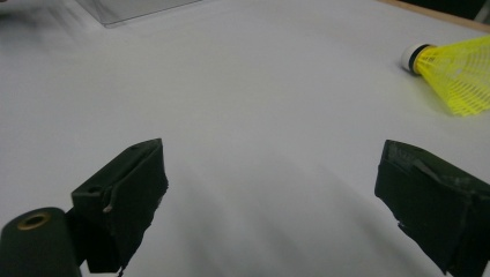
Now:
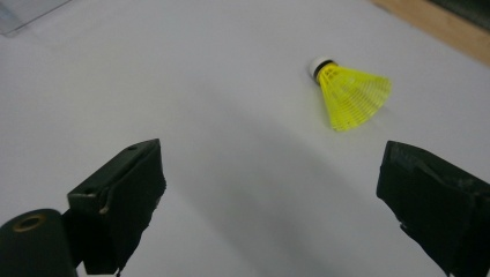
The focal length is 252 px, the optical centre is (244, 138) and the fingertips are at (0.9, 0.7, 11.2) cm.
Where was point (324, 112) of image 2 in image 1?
[432, 99]
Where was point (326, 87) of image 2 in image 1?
[428, 71]
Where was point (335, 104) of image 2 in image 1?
[448, 85]
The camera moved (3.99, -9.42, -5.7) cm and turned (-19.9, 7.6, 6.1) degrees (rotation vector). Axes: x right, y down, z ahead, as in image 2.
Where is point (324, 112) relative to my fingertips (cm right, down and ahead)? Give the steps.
In image 1: (432, 99)
Lens distortion: small
With the camera's turn undone = (432, 99) rotated by (19.9, -7.6, -6.1) degrees = (395, -12)
Shift in y = -12 - 112 = -124 px
Pixels from centre = -12 - 138 = -150 px
Depth = (focal length × move down - pixels from centre × move ahead) / shift = (252 × (-9.42) - (-150) × (-5.7)) / (-124) = (-2373.84 - 855) / (-124) = -3228.84 / (-124) = 26.0 cm
Right of the camera = (x - centre x) × depth / focal length = (324 - 244) × 26.0 / 252 = 8.3 cm
Down from the camera = (y - centre y) × depth / focal length = (112 - 138) × 26.0 / 252 = -2.7 cm
Offset = (right, down, depth) - fingertips = (8.3, -2.7, 26.0) - (0.9, 0.7, 11.2) = (7.4, -3.4, 14.8) cm
Between the fingers? no
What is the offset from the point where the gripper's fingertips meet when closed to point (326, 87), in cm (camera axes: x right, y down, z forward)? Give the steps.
In image 1: (428, 71)
Lens distortion: small
With the camera's turn undone = (428, 71) rotated by (19.9, -7.6, -6.1) degrees = (395, -46)
Shift in y = -46 - 87 = -133 px
Pixels from centre = -46 - 138 = -184 px
Depth = (focal length × move down - pixels from centre × move ahead) / shift = (252 × (-9.42) - (-184) × (-5.7)) / (-133) = (-2373.84 - 1048.8) / (-133) = -3422.64 / (-133) = 25.7 cm
Right of the camera = (x - centre x) × depth / focal length = (326 - 244) × 25.7 / 252 = 8.4 cm
Down from the camera = (y - centre y) × depth / focal length = (87 - 138) × 25.7 / 252 = -5.2 cm
Offset = (right, down, depth) - fingertips = (8.4, -5.2, 25.7) - (0.9, 0.7, 11.2) = (7.5, -5.9, 14.5) cm
Between the fingers? no
